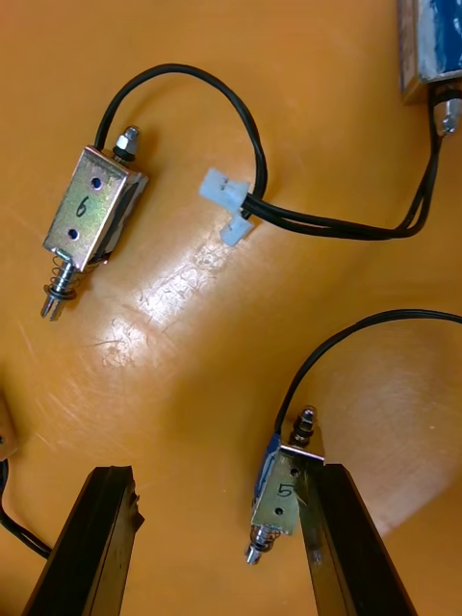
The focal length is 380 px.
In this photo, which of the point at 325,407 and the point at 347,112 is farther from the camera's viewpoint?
the point at 325,407

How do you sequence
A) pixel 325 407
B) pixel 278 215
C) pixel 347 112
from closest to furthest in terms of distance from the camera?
pixel 278 215
pixel 347 112
pixel 325 407

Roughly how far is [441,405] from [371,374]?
22 mm

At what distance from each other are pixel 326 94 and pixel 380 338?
0.220 feet

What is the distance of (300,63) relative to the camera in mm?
94

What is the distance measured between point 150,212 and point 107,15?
5.2cm

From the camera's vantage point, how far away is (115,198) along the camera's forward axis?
0.315 ft

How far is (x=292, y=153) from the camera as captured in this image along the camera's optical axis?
10.0 centimetres

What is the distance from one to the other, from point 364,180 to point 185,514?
0.410ft

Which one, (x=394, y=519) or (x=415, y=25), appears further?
(x=394, y=519)

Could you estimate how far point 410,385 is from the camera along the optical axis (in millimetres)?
110

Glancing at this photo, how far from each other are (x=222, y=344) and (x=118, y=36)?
0.294 ft

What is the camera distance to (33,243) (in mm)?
118

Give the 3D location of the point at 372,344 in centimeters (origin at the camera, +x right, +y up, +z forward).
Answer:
(4.4, -1.3, 10.9)

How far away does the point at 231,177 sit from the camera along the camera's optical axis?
10.4cm

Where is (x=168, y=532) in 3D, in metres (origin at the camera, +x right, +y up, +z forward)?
(-0.020, -0.086, 0.138)

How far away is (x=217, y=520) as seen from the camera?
0.13 meters

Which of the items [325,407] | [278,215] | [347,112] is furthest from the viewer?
[325,407]

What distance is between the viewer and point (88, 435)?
13.3 centimetres

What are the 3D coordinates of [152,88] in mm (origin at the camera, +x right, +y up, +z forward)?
(-19, 57, 101)

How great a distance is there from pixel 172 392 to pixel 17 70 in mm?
105

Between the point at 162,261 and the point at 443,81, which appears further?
the point at 162,261

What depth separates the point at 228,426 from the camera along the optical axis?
0.12 metres
